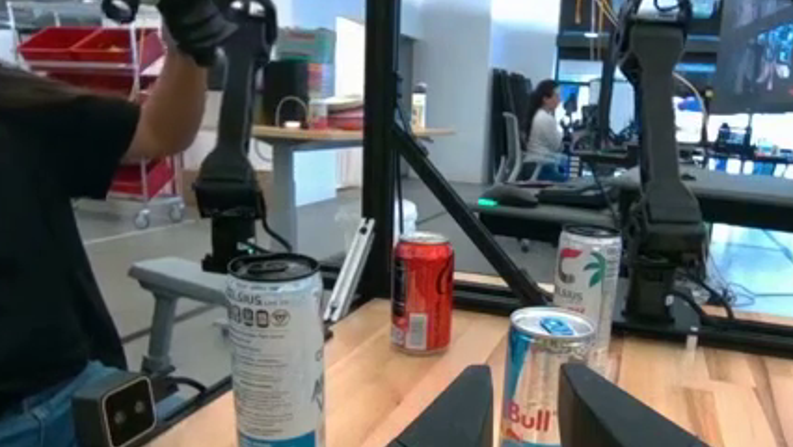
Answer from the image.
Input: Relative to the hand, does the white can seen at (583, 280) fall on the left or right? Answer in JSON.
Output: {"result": "right"}
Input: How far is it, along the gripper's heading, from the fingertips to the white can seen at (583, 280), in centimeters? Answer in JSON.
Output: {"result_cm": 41.0}
